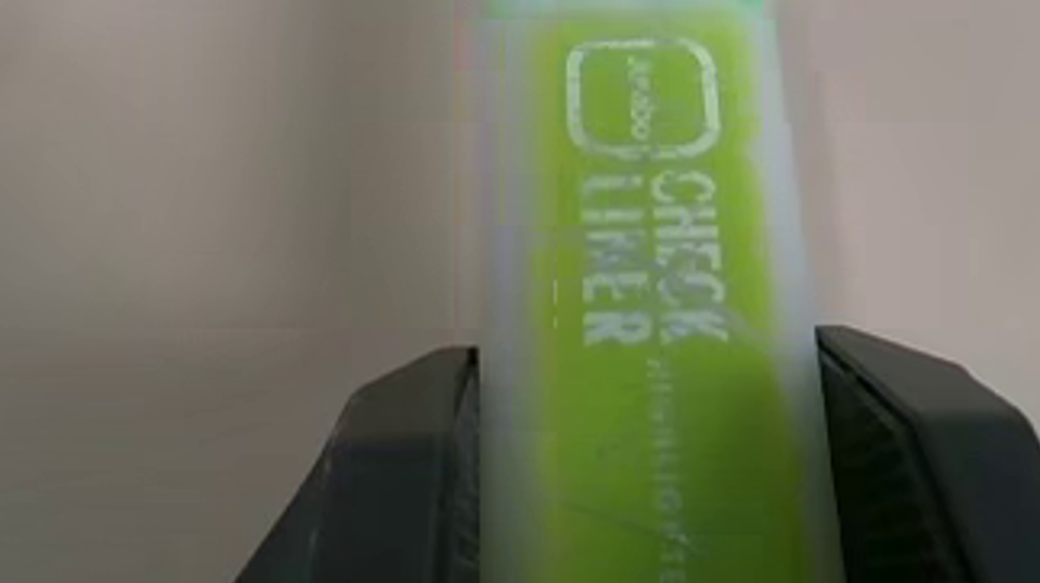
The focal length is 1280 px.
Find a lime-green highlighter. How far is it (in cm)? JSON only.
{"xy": [642, 343], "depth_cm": 8.4}
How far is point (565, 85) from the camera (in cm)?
9.4
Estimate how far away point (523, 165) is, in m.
0.092
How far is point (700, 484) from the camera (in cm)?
8.0
